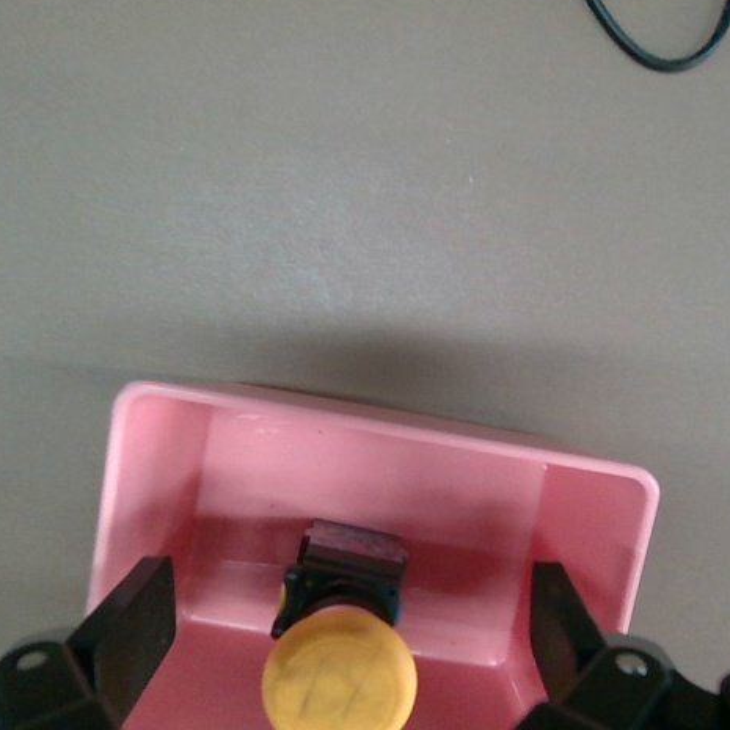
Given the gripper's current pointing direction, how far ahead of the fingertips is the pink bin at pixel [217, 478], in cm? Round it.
Roughly 6cm

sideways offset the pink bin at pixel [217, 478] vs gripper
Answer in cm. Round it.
6cm left

